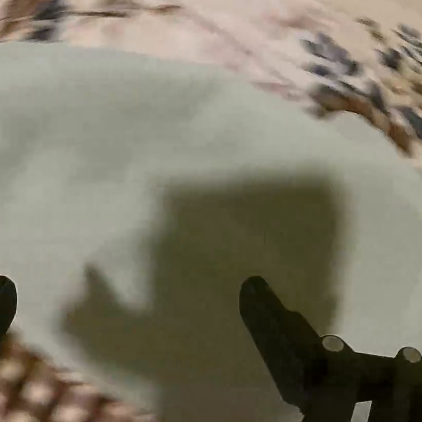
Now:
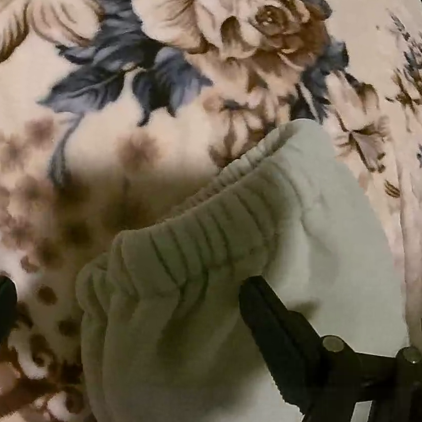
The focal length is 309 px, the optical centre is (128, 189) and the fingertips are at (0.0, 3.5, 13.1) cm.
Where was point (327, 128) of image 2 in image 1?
[67, 26]
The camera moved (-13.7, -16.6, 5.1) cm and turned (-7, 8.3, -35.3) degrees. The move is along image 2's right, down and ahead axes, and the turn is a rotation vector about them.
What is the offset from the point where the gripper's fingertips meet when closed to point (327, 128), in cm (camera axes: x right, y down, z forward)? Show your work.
Match in image 1: (67, 26)
Lens distortion: too large to triangulate
Depth ≈ 20.3 cm
Right of the camera ≈ 15.7 cm
Down from the camera ≈ -4.8 cm
From the fingertips = (right, down, depth) - fingertips = (15.7, -4.8, 20.3) - (0.0, 3.5, 13.1) = (15.7, -8.3, 7.2) cm
Between the fingers? no
